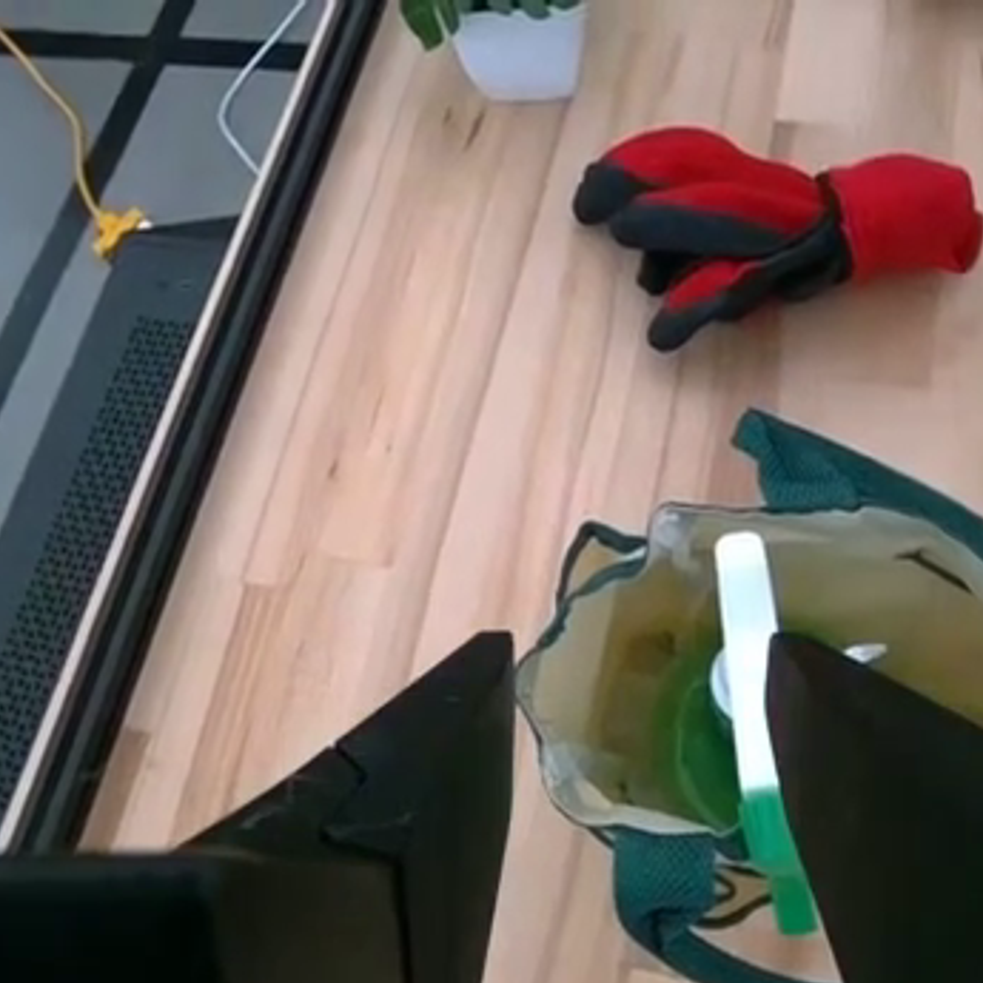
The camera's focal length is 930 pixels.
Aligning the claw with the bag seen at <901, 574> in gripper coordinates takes 82 millimeters right and 44 millimeters down.
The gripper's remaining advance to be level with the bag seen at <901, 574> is 136 millimeters.
